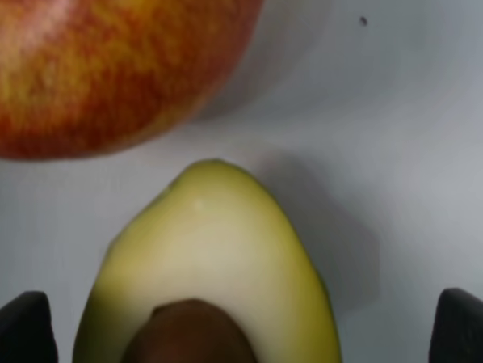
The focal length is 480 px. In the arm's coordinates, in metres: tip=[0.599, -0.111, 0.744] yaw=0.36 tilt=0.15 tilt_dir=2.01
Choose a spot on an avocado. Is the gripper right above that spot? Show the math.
Avocado: at (209, 260)
Going straight down, the gripper lands at: (241, 307)
Error right in the image ≈ -0.008 m
Error up in the image ≈ 0.012 m
Image right, in the arm's axes = (cos(yaw), sin(yaw)) = (cos(0.36), sin(0.36)) = (0.936, 0.352)
Image up, in the arm's axes = (-sin(yaw), cos(yaw)) = (-0.352, 0.936)
Move = error right · image right + error up · image up = -0.008 · (0.936, 0.352) + 0.012 · (-0.352, 0.936) = (-0.012, 0.008) m
Goal = tip + move = (0.599, -0.111) + (-0.012, 0.008) = (0.587, -0.103) m
Distance to move = √((-0.012)² + 0.008²) = 0.014 m
Lined up (within 0.02 m)? 0.014 < 0.02, so yes
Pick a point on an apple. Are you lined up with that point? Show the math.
Apple: at (88, 57)
Going straight down, the gripper lands at: (241, 307)
Error right in the image ≈ -0.023 m
Error up in the image ≈ 0.059 m
Image right, in the arm's axes = (cos(yaw), sin(yaw)) = (cos(0.36), sin(0.36)) = (0.936, 0.352)
Image up, in the arm's axes = (-sin(yaw), cos(yaw)) = (-0.352, 0.936)
Move = error right · image right + error up · image up = -0.023 · (0.936, 0.352) + 0.059 · (-0.352, 0.936) = (-0.042, 0.047) m
Goal = tip + move = (0.599, -0.111) + (-0.042, 0.047) = (0.557, -0.064) m
Distance to move = √((-0.042)² + 0.047²) = 0.063 m
Lined up (within 0.02 m)? 0.063 ≥ 0.02, so no
